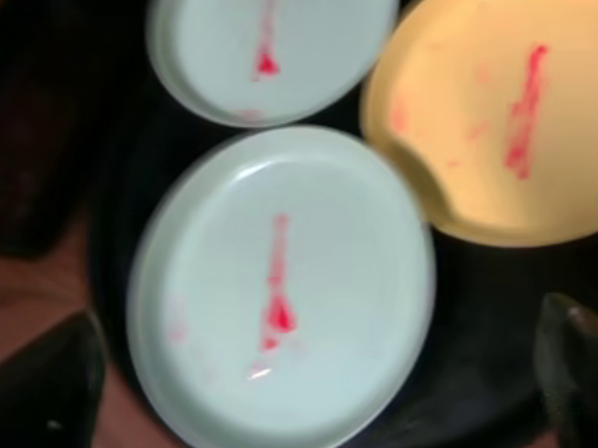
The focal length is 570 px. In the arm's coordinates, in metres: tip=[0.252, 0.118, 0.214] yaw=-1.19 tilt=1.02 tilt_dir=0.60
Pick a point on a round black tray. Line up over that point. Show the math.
Round black tray: at (466, 337)
Going straight down, the gripper lands at: (458, 440)
Error right in the picture: about 0.011 m
Error up in the picture: about 0.048 m
Picture right, in the arm's axes = (cos(yaw), sin(yaw)) = (cos(-1.19), sin(-1.19)) = (0.372, -0.928)
Picture up, in the arm's axes = (-sin(yaw), cos(yaw)) = (0.928, 0.372)
Move = error right * picture right + error up * picture up = 0.011 * (0.372, -0.928) + 0.048 * (0.928, 0.372) = (0.049, 0.008) m
Target = tip + move = (0.252, 0.118) + (0.049, 0.008) = (0.301, 0.126) m
Distance to move = sqrt(0.049^2 + 0.008^2) = 0.050 m
Lined up before the move (within 0.02 m)? 0.050 >= 0.02, so no
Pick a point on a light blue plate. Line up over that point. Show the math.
Light blue plate: at (285, 288)
Going straight down, the gripper lands at: (458, 440)
Error right in the picture: about -0.088 m
Error up in the picture: about 0.082 m
Picture right, in the arm's axes = (cos(yaw), sin(yaw)) = (cos(-1.19), sin(-1.19)) = (0.372, -0.928)
Picture up, in the arm's axes = (-sin(yaw), cos(yaw)) = (0.928, 0.372)
Move = error right * picture right + error up * picture up = -0.088 * (0.372, -0.928) + 0.082 * (0.928, 0.372) = (0.043, 0.112) m
Target = tip + move = (0.252, 0.118) + (0.043, 0.112) = (0.295, 0.230) m
Distance to move = sqrt(0.043^2 + 0.112^2) = 0.120 m
Lined up before the move (within 0.02 m)? 0.120 >= 0.02, so no
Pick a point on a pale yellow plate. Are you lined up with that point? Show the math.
Pale yellow plate: at (544, 93)
Going straight down, the gripper lands at: (458, 440)
Error right in the picture: about 0.074 m
Error up in the picture: about 0.175 m
Picture right, in the arm's axes = (cos(yaw), sin(yaw)) = (cos(-1.19), sin(-1.19)) = (0.372, -0.928)
Picture up, in the arm's axes = (-sin(yaw), cos(yaw)) = (0.928, 0.372)
Move = error right * picture right + error up * picture up = 0.074 * (0.372, -0.928) + 0.175 * (0.928, 0.372) = (0.190, -0.004) m
Target = tip + move = (0.252, 0.118) + (0.190, -0.004) = (0.442, 0.114) m
Distance to move = sqrt(0.190^2 + (-0.004)^2) = 0.190 m
Lined up (within 0.02 m)? 0.190 >= 0.02, so no
